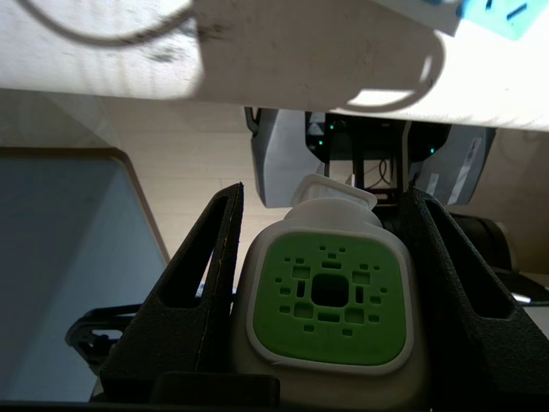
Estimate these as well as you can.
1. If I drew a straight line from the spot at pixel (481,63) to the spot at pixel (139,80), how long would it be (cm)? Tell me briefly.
From the spot at pixel (481,63) to the spot at pixel (139,80) it is 19.5 cm.
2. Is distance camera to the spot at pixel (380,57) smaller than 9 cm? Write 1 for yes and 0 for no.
0
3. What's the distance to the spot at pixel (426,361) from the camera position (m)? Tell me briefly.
From the lens, the spot at pixel (426,361) is about 0.075 m away.
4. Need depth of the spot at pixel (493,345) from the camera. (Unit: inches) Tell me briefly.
Seen from the camera, the spot at pixel (493,345) lies at a depth of 2.5 in.
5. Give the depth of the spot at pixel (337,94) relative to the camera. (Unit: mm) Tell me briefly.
Along the camera's viewing axis, the spot at pixel (337,94) is 222 mm out.
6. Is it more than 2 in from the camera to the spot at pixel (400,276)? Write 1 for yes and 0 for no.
1
